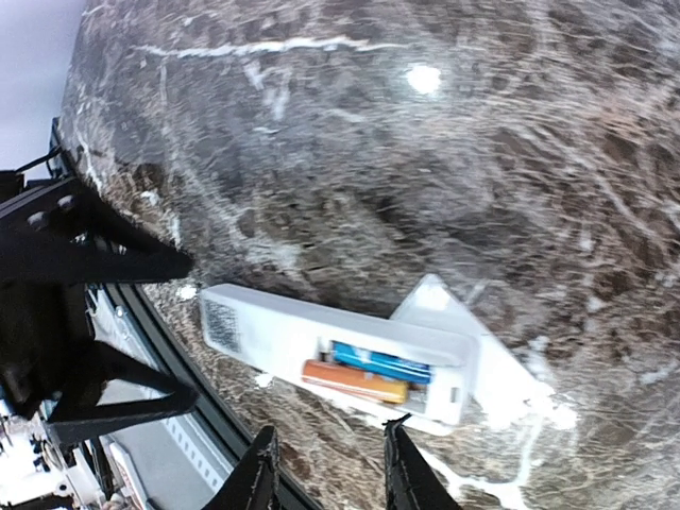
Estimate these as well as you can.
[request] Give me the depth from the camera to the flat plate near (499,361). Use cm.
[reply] Roughly 12.4 cm.
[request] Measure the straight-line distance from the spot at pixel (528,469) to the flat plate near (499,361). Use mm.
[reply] Straight line: 53 mm.
